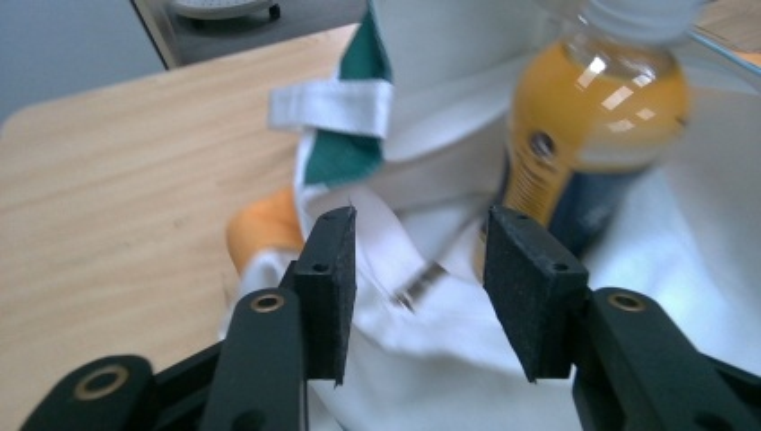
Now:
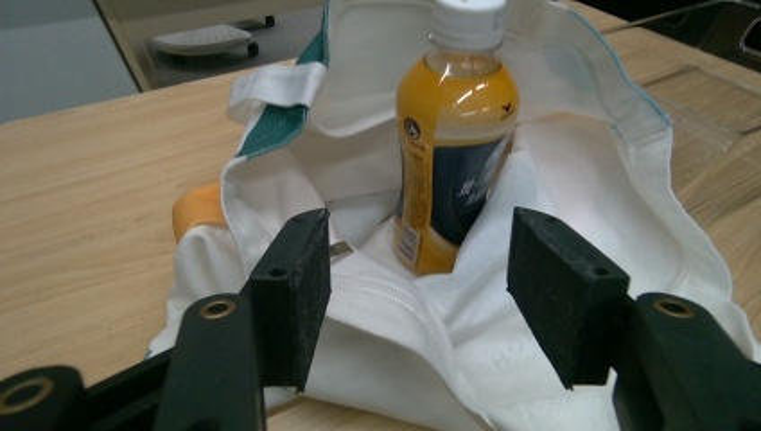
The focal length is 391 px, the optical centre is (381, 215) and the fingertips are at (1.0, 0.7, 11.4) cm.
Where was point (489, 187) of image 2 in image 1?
[611, 215]
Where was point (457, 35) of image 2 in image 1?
[624, 16]
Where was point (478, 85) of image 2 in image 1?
[641, 89]
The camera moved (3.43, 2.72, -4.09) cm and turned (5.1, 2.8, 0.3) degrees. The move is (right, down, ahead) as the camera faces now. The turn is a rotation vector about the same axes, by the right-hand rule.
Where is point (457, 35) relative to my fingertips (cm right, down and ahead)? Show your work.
Match in image 1: (624, 16)
Lens distortion: small
With the camera's turn undone = (624, 16) rotated by (-5.1, -2.8, -0.3) degrees = (589, 62)
Disparity in x = 589 - 457 = 132 px
Pixels from centre = 589 - 381 = 208 px
Depth = (focal length * move right - pixels from centre * move ahead) / disparity = (391 * 3.43 - 208 * (-4.09)) / 132 = (1341.13 - (-850.72)) / 132 = 2191.85 / 132 = 16.6 cm
Right of the camera = (x - centre x) * depth / focal length = (457 - 381) * 16.6 / 391 = 3.2 cm
Down from the camera = (y - centre y) * depth / focal length = (35 - 215) * 16.6 / 391 = -7.6 cm
From the fingertips = (right, down, depth) - fingertips = (3.2, -7.6, 16.6) - (1.0, 0.7, 11.4) = (2.2, -8.3, 5.2) cm
Between the fingers? no
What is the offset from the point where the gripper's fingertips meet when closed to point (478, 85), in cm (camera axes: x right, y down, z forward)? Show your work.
Match in image 1: (641, 89)
Lens distortion: small
With the camera's turn undone = (641, 89) rotated by (-5.1, -2.8, -0.3) degrees = (608, 128)
Disparity in x = 608 - 478 = 130 px
Pixels from centre = 608 - 381 = 227 px
Depth = (focal length * move right - pixels from centre * move ahead) / disparity = (391 * 3.43 - 227 * (-4.09)) / 130 = (1341.13 - (-928.43)) / 130 = 2269.56 / 130 = 17.5 cm
Right of the camera = (x - centre x) * depth / focal length = (478 - 381) * 17.5 / 391 = 4.3 cm
Down from the camera = (y - centre y) * depth / focal length = (85 - 215) * 17.5 / 391 = -5.8 cm
From the fingertips = (right, down, depth) - fingertips = (4.3, -5.8, 17.5) - (1.0, 0.7, 11.4) = (3.3, -6.5, 6.1) cm
Between the fingers? no
